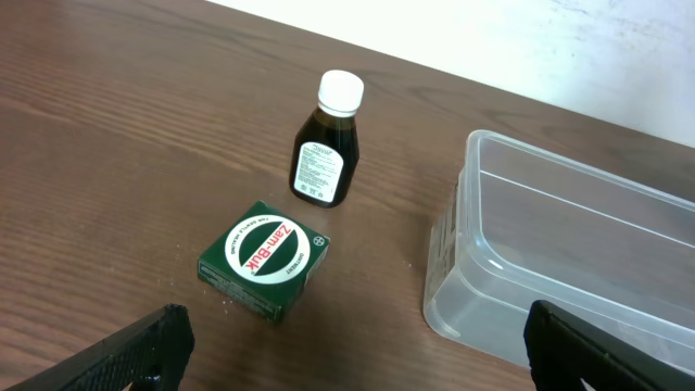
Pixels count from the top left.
Prompt: How far do the fingertips need to slide left or right to match up with the white cap?
Response: 6 mm left

Prompt: Side offset from my fingertips to the dark green Bayer box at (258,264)?
Response: 59 mm left

Prompt: Is the dark green Bayer box beyond where the jaws end up after a 300 mm advance along their pointing direction?
Response: no

